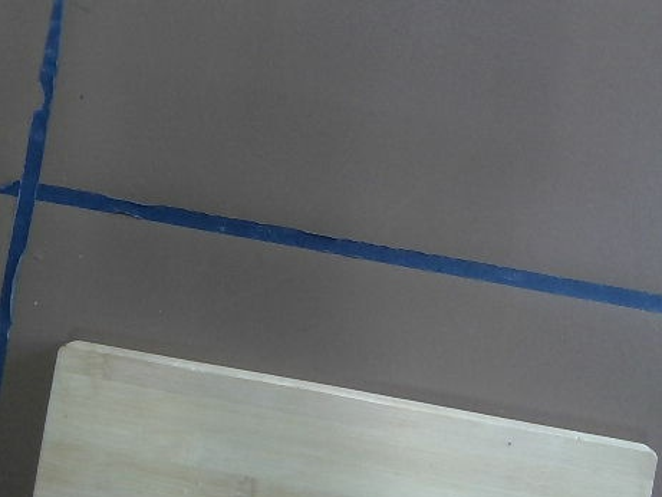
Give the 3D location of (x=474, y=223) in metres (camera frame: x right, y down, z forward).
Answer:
(0.082, -0.014, 0.373)

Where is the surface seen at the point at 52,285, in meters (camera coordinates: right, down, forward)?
(-0.159, 0.021, 0.390)

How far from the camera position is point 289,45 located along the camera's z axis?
37.9 cm

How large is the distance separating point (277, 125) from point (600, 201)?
0.619 ft

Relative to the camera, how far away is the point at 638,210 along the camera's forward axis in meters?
0.37

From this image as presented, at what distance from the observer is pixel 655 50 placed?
36.5cm

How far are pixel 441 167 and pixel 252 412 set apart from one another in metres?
0.17

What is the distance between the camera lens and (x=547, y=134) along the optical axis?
0.37 metres

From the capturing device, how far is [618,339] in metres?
0.37

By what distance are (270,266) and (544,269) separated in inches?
6.14

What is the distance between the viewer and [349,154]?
1.240ft

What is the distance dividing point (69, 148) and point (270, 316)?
0.15 m

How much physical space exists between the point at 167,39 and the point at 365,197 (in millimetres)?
145

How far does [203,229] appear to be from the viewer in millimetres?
384

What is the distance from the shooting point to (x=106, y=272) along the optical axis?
38.8 centimetres

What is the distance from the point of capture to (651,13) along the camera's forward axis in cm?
36.5

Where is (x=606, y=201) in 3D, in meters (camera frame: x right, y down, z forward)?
(0.156, -0.026, 0.368)
